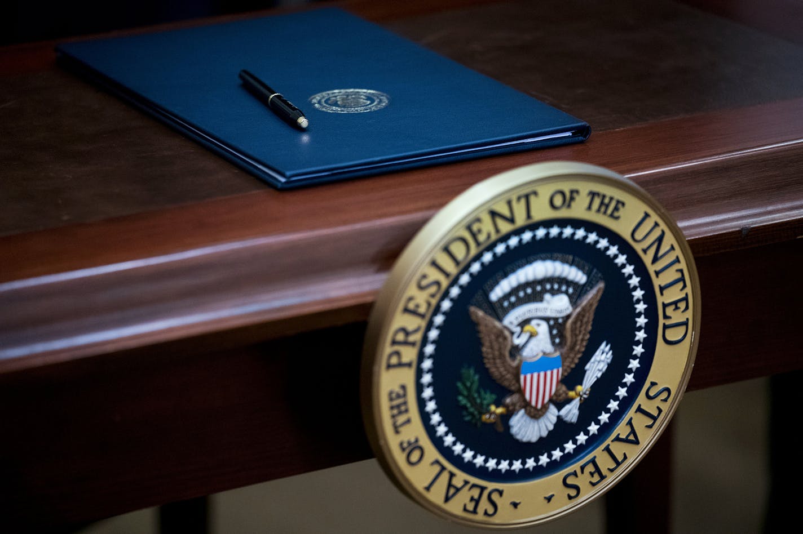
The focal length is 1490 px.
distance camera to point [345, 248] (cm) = 111
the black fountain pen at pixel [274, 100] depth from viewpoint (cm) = 129
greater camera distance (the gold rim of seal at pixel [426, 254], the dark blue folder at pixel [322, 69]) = dark blue folder
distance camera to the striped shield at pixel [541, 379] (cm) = 116
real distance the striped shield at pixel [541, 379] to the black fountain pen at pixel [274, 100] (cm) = 34
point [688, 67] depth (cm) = 146
